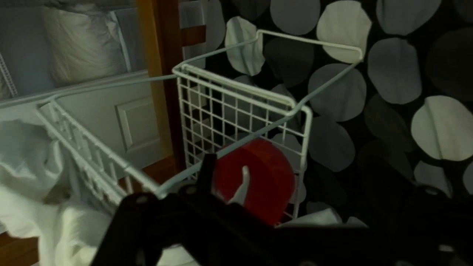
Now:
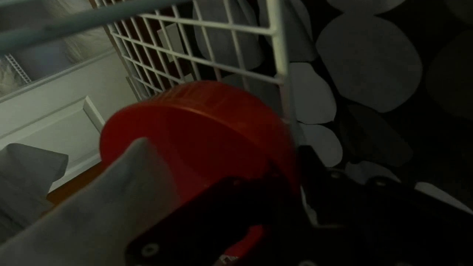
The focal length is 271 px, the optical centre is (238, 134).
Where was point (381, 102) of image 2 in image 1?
[331, 168]
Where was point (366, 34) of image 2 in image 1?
[327, 131]
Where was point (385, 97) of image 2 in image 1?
[333, 165]
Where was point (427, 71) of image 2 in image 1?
[355, 156]
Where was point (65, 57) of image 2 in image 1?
[52, 76]
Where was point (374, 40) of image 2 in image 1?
[331, 135]
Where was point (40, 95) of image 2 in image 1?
[29, 110]
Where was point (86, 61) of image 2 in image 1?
[81, 87]
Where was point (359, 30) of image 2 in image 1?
[324, 128]
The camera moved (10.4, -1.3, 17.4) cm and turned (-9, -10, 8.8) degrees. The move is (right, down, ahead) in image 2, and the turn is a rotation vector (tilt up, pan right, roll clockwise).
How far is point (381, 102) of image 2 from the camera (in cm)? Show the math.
In image 1: (331, 168)
Lens distortion: small
Corrected for the turn = (331, 168) rotated by (9, 10, -8.8) degrees = (389, 107)
Disparity in x = 389 - 381 = 8 px, too small to triangulate
Depth ~ 26.7 cm
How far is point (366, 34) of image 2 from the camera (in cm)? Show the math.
In image 1: (327, 131)
Lens distortion: small
Corrected for the turn = (327, 131) rotated by (9, 10, -8.8) degrees = (380, 67)
Disparity in y = 67 - 34 = 33 px
Pixels from centre = 67 - 134 = -67 px
Depth = (focal length * move down - pixels from centre * move ahead) / disparity = (271 * (-1.3) - (-67) * 17.4) / 33 = (-352.3 - (-1165.8)) / 33 = 813.5 / 33 = 24.7 cm
